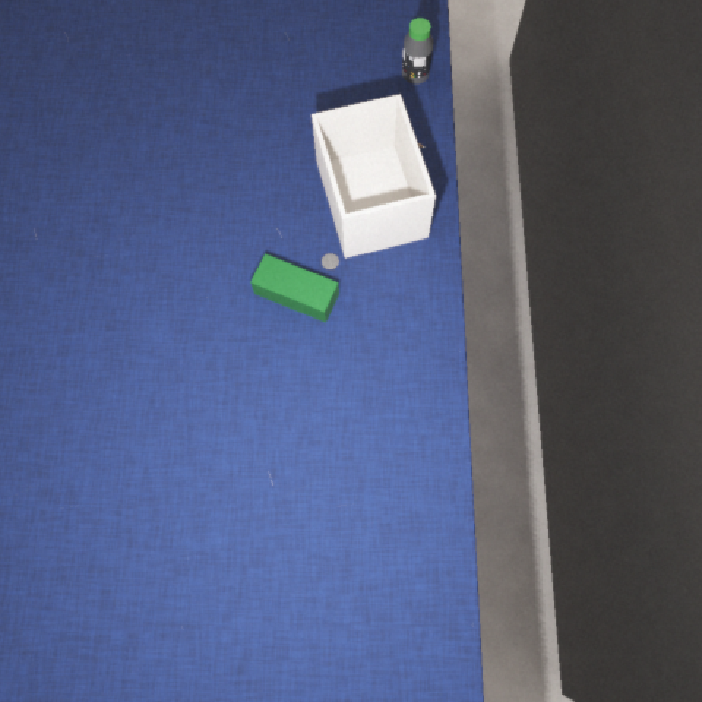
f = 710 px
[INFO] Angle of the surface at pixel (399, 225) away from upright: 0 degrees
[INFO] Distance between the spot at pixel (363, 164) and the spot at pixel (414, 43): 19.2 centimetres
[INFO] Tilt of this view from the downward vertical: 18 degrees
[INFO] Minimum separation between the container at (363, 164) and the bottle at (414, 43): 11.5 centimetres
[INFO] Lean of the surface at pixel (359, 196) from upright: 90 degrees
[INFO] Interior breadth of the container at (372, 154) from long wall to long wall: 11.5 centimetres
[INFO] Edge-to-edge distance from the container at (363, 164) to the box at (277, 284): 5.6 centimetres
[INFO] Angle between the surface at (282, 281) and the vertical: 90 degrees
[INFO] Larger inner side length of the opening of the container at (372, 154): 15.5 centimetres
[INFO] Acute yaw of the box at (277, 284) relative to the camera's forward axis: 63 degrees
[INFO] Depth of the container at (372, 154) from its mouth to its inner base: 11.1 centimetres
